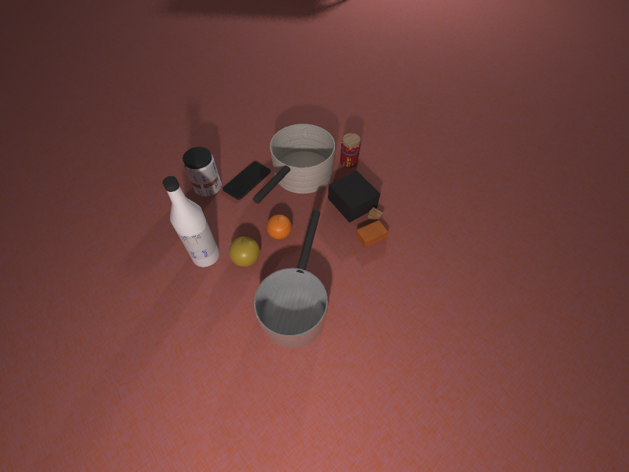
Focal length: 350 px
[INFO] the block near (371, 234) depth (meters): 0.997
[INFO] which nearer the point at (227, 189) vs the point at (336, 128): point at (227, 189)
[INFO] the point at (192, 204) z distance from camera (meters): 0.810
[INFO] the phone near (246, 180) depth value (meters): 1.139
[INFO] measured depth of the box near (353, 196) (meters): 1.028
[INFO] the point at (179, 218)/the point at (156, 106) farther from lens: point at (156, 106)
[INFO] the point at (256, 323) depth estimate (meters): 0.878
